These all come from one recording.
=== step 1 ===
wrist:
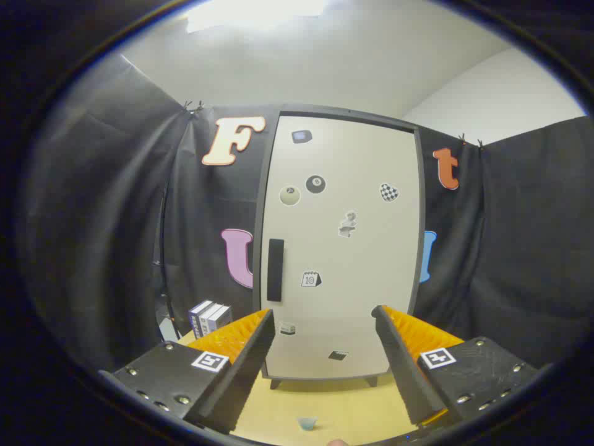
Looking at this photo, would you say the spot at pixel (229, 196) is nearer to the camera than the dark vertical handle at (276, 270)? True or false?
False.
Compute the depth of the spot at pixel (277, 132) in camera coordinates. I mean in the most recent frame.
42.3 cm.
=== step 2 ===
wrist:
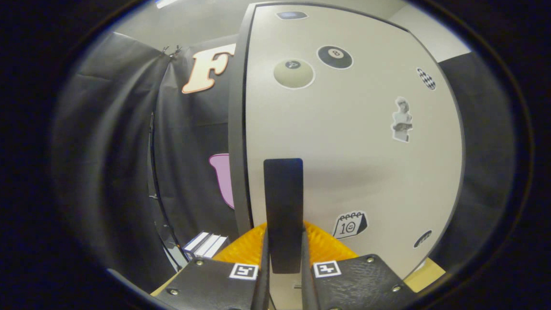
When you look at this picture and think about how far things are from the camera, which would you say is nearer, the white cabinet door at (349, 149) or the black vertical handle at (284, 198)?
The black vertical handle.
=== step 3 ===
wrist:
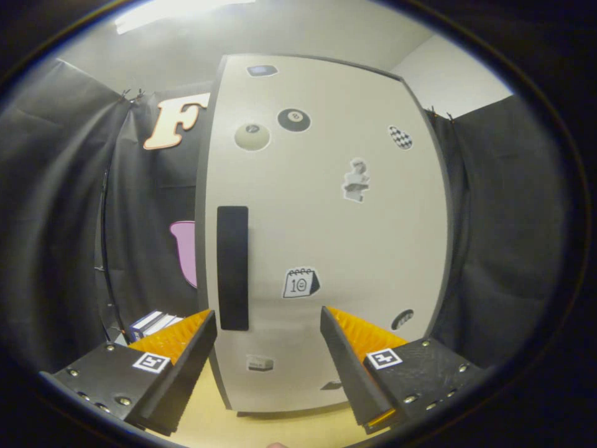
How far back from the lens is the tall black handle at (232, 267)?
18.6 cm.
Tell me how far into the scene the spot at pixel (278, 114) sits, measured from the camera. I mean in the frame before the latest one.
14.2 cm.
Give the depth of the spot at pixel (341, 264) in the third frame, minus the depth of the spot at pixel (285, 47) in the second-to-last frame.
7.0 cm.
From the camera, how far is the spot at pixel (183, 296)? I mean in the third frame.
58.1 cm.
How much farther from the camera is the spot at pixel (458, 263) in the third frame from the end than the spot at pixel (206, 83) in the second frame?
21.5 cm.
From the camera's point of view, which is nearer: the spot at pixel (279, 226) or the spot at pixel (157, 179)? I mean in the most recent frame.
The spot at pixel (279, 226).
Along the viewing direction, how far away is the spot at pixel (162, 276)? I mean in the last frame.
57.2 cm.
